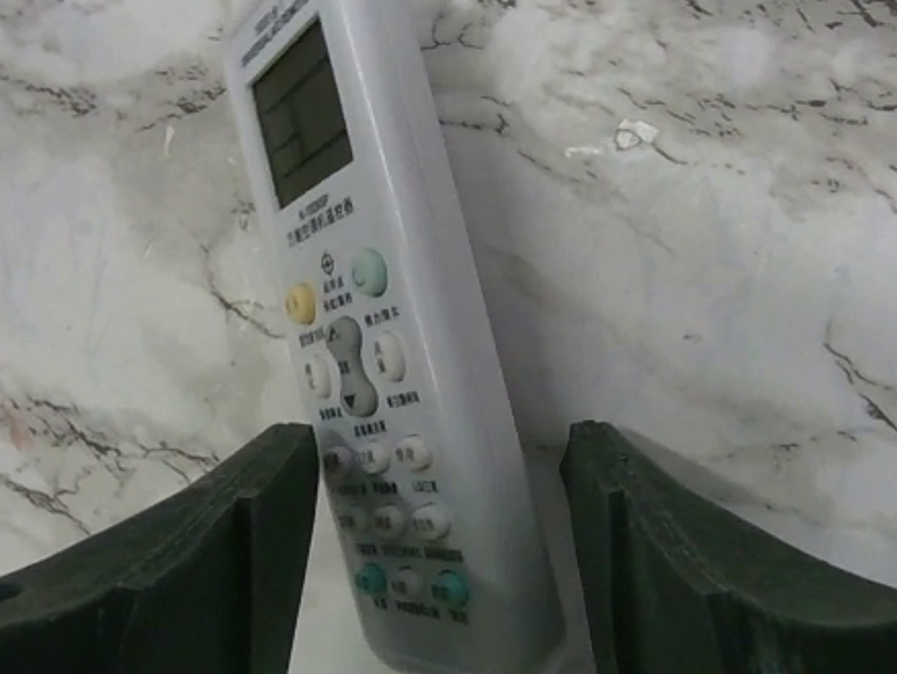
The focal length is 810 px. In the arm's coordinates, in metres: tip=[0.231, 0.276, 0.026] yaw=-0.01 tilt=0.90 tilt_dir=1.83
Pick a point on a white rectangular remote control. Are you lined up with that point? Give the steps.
White rectangular remote control: pixel (394, 349)
Spot straight below the gripper: (441, 444)
Error right in the picture ~ 0.001 m
Error up in the picture ~ 0.018 m
Picture right, in the arm's axes = (cos(yaw), sin(yaw)) = (cos(-0.01), sin(-0.01)) = (1.000, -0.010)
Picture up, in the arm's axes = (-sin(yaw), cos(yaw)) = (0.010, 1.000)
Move = error right * picture right + error up * picture up = 0.001 * (1.000, -0.010) + 0.018 * (0.010, 1.000) = (0.001, 0.018) m
Goal = tip + move = (0.231, 0.276) + (0.001, 0.018) = (0.232, 0.294) m
Distance to move = sqrt(0.001**2 + 0.018**2) = 0.018 m
Lined up (within 0.02 m)? 0.018 < 0.02, so yes
